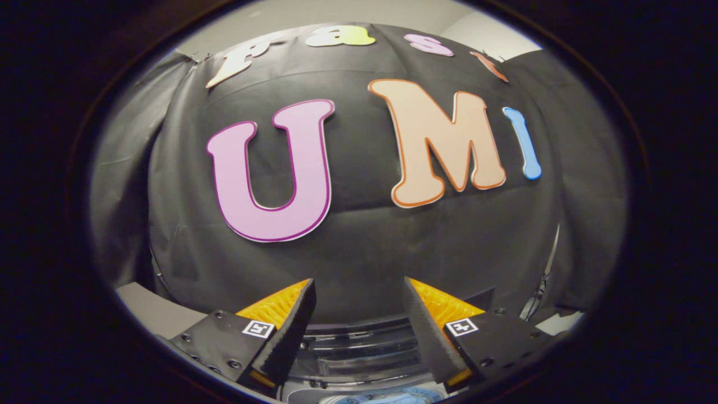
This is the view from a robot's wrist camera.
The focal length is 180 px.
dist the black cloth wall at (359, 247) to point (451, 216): 20 cm
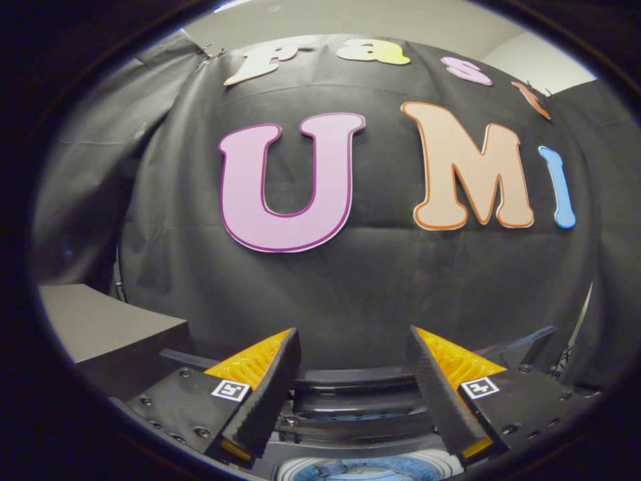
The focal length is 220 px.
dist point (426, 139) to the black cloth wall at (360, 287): 34 cm
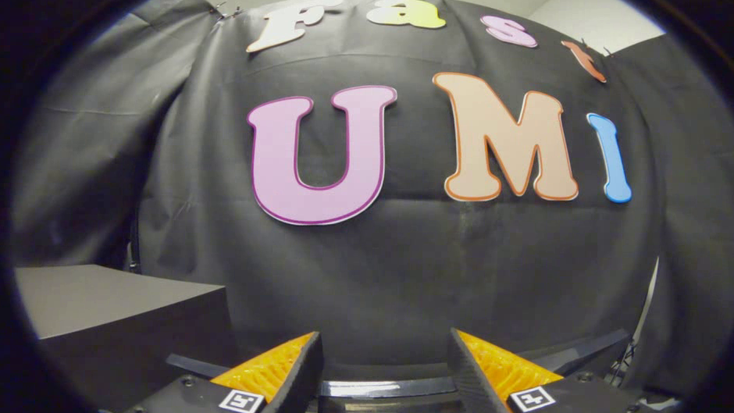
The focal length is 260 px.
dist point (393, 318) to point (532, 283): 28 cm
